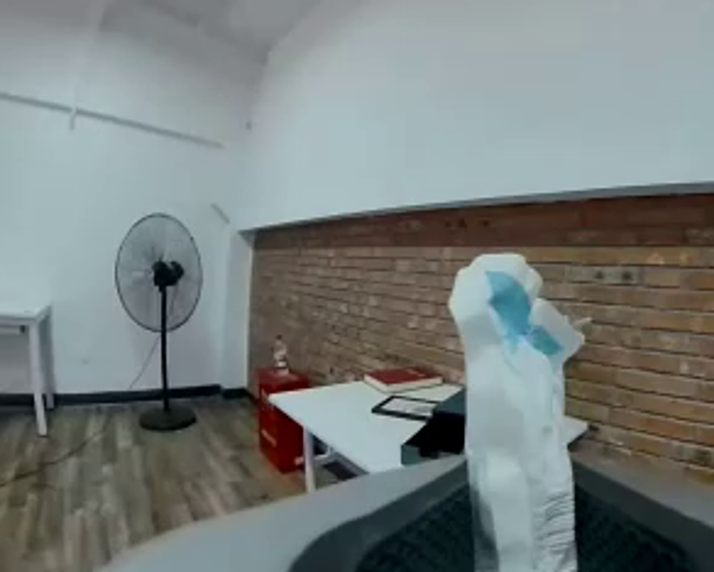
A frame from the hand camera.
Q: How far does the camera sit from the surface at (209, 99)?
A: 3.24 metres.
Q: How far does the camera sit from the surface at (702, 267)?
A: 0.65 metres.
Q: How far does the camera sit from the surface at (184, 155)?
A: 3.20 metres.
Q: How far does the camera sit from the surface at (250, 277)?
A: 3.49 metres.
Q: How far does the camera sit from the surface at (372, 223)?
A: 1.89 metres.
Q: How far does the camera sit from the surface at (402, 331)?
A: 1.65 metres.
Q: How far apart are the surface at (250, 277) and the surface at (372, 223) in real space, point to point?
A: 1.91 metres.
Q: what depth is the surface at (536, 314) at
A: 0.09 metres.
